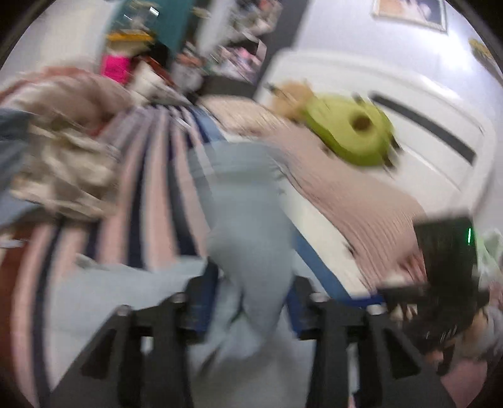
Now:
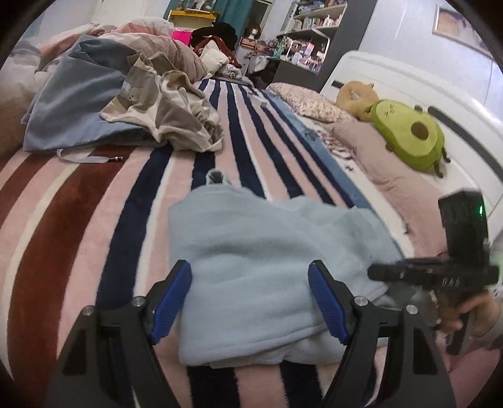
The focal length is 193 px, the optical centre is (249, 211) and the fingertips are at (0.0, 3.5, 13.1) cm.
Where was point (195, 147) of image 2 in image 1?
[80, 215]
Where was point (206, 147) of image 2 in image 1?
[91, 213]
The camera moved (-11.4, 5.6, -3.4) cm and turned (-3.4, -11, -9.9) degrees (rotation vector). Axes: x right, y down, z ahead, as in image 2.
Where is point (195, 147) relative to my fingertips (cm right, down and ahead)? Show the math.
Match in image 1: (80, 215)
Lens distortion: too large to triangulate
Depth by eye ~ 27.9 cm
Right of the camera ~ -8.4 cm
Down from the camera ~ -10.0 cm
From the fingertips = (right, down, depth) - fingertips = (-8.4, -10.0, 27.9) - (0.0, 3.5, 13.1) = (-8.4, -13.5, 14.8) cm
Between the fingers? no
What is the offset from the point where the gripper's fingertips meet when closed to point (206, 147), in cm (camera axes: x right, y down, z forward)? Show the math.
Match in image 1: (91, 213)
Lens distortion: too large to triangulate
Depth by eye ~ 28.9 cm
Right of the camera ~ -6.9 cm
Down from the camera ~ -10.0 cm
From the fingertips = (right, down, depth) - fingertips = (-6.9, -10.0, 28.9) - (0.0, 3.5, 13.1) = (-6.9, -13.5, 15.8) cm
Between the fingers? no
